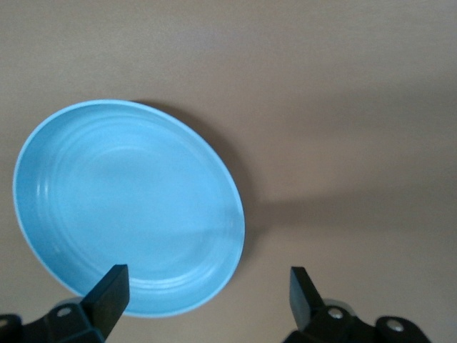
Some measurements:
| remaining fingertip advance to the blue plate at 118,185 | 8.2 cm. |
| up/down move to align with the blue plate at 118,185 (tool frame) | 3.9 cm up. |
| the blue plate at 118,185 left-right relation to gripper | Left. |
